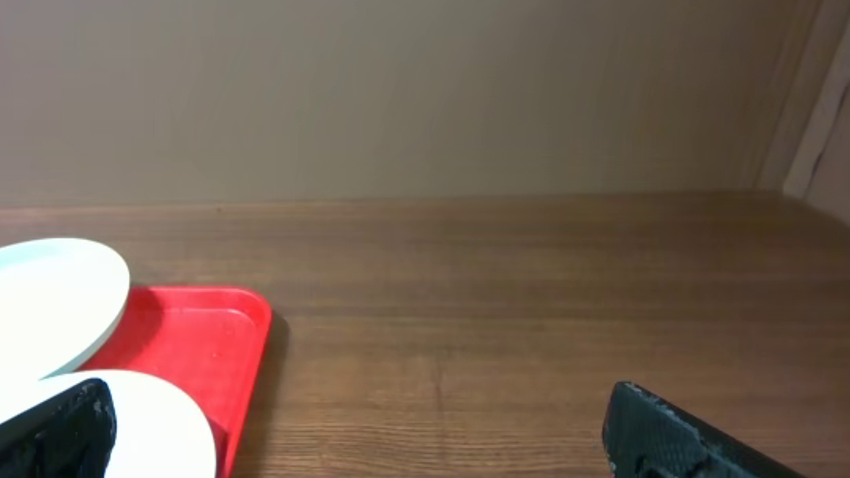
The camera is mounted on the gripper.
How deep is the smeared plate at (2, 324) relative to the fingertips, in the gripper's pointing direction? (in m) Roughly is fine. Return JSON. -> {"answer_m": 0.26}
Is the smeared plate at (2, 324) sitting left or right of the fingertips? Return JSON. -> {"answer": "left"}
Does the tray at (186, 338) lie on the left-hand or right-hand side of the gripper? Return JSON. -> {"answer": "left"}
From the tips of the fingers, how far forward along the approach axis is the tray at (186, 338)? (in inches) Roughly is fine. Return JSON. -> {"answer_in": 10}
